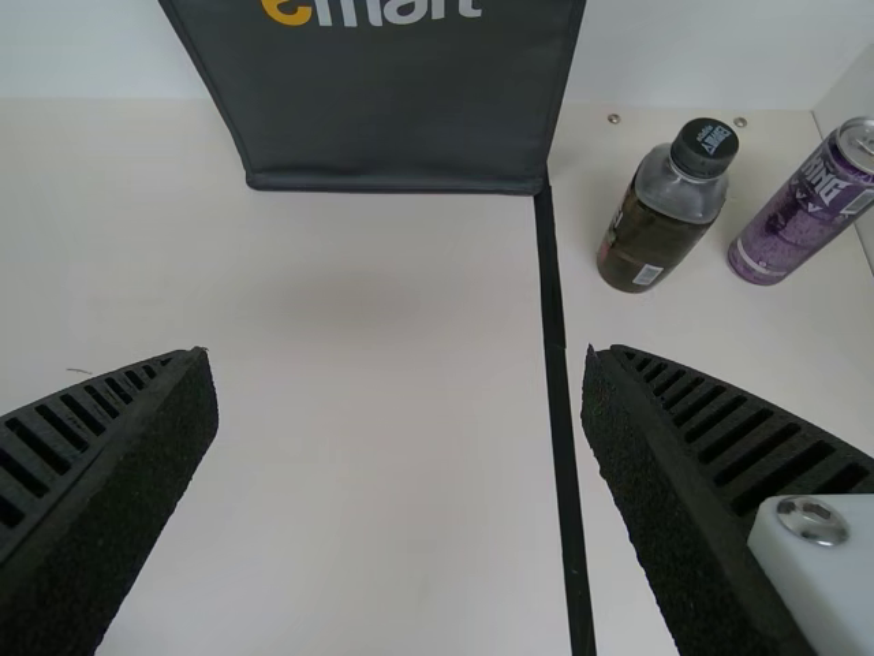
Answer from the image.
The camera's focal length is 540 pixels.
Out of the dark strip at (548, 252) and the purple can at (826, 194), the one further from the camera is the dark strip.
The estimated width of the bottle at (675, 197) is 0.063 m.
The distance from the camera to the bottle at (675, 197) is 0.383 m.
